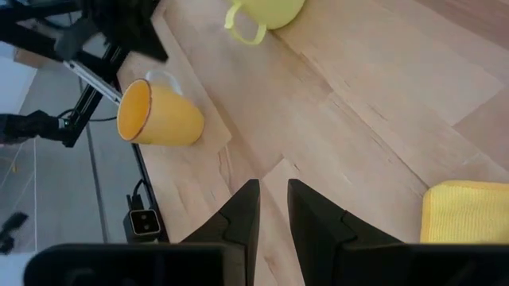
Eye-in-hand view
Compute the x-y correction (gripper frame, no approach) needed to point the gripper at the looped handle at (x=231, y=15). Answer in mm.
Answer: left: 35 mm and up: 91 mm
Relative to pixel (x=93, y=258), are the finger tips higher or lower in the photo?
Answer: higher
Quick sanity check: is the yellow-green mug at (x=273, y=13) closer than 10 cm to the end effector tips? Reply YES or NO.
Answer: NO
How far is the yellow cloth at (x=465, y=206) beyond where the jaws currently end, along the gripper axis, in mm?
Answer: 71 mm
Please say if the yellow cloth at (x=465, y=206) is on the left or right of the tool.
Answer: right
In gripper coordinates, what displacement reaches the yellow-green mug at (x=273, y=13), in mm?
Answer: right: 14 mm, up: 95 mm and forward: 249 mm
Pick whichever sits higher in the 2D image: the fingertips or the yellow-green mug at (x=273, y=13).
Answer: the yellow-green mug at (x=273, y=13)
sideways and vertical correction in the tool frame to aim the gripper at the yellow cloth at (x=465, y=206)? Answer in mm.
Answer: right: 153 mm and down: 57 mm
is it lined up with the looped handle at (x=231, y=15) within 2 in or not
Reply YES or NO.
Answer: NO
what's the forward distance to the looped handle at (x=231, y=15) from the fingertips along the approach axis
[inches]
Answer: 9.1 in
